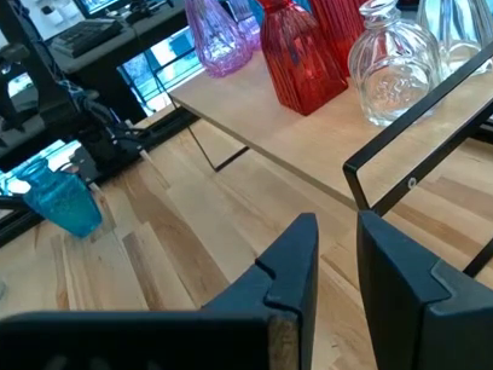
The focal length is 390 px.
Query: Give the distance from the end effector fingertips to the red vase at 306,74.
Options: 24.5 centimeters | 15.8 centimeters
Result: 24.5 centimeters
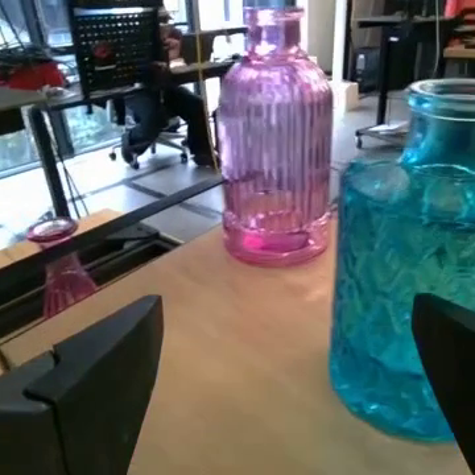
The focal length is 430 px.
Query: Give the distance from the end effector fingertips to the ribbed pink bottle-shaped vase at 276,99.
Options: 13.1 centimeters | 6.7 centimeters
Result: 13.1 centimeters
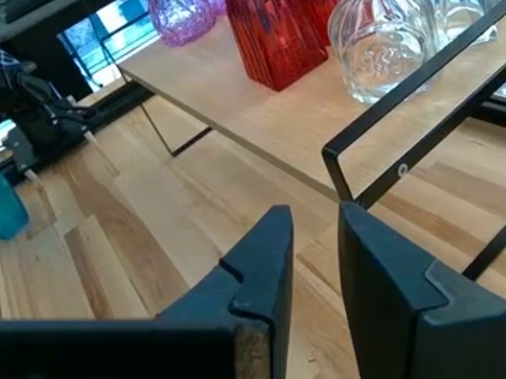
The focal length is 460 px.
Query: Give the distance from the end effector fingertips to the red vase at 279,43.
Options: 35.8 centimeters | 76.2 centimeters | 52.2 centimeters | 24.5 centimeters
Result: 24.5 centimeters
